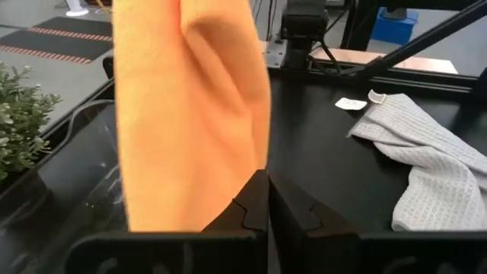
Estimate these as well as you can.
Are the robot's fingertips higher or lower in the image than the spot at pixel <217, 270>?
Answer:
The robot's fingertips are higher in the image.
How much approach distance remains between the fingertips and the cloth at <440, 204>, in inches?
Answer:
About 6.4 inches, forward only.
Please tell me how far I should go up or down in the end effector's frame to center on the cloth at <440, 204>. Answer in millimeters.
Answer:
Go 126 millimeters down.
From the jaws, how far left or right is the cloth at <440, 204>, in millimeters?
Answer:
Estimate: 233 millimeters right.
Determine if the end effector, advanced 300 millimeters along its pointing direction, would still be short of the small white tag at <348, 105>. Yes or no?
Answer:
yes
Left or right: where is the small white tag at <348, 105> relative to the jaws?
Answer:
For the small white tag at <348, 105>, it's right.
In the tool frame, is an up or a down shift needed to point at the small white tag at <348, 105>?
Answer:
Move down.
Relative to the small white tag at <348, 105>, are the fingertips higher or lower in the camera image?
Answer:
The fingertips are lower in the camera image.
